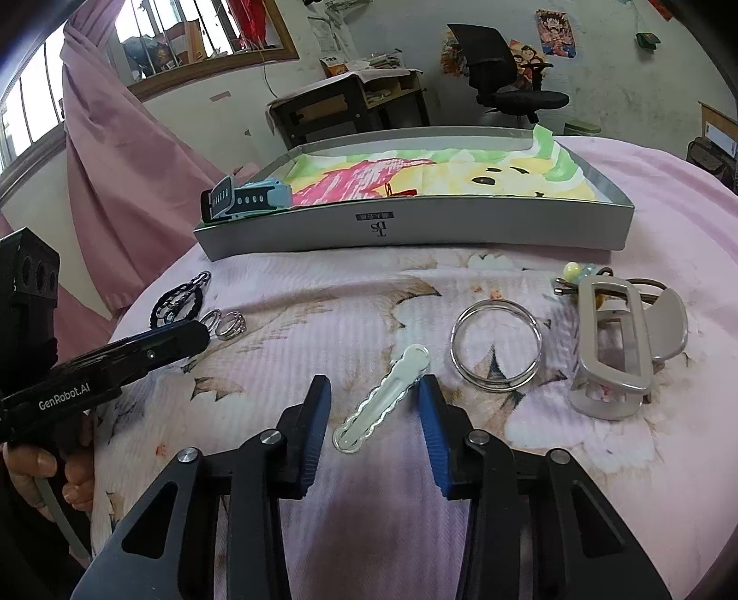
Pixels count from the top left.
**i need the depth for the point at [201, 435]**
Approximately 4.1 in

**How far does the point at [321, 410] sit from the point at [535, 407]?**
Approximately 3.3 in

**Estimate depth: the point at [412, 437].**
Approximately 3.9 in

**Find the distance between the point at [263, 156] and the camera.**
Approximately 34.7 in

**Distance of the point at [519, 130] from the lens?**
Approximately 11.0 in

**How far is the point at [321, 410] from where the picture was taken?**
Approximately 3.9 in

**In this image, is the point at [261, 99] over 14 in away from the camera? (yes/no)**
Yes

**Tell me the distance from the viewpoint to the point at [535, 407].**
Approximately 3.8 in

